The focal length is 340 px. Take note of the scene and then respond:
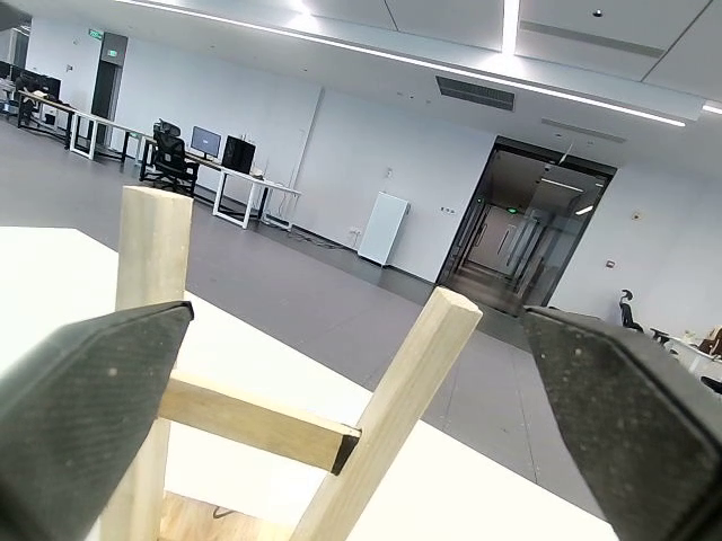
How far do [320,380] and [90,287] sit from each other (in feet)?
1.234

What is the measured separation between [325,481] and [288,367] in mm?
297

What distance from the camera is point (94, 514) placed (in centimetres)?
6.0

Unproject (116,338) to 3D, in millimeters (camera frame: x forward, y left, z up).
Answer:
(66, 47, -9)

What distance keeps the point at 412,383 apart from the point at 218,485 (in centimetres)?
21.3

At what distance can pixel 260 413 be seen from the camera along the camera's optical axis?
0.185 m

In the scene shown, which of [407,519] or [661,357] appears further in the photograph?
[407,519]

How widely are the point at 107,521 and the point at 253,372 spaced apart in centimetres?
26.0

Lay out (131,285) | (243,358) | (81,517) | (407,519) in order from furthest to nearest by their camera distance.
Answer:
1. (243,358)
2. (407,519)
3. (131,285)
4. (81,517)

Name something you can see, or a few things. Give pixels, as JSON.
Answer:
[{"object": "tall dark doorway", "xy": [530, 241]}, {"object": "green sign", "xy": [95, 35]}]

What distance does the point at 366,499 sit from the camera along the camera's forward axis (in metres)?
0.194

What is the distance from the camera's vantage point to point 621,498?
0.199 feet

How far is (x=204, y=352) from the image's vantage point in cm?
46.1

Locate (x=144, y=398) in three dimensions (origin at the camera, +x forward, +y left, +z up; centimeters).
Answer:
(7.4, 4.6, -2.4)

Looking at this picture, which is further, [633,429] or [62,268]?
[62,268]

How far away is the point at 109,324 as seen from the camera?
65mm

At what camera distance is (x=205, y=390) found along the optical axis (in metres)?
0.183

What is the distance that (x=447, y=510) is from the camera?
34.4cm
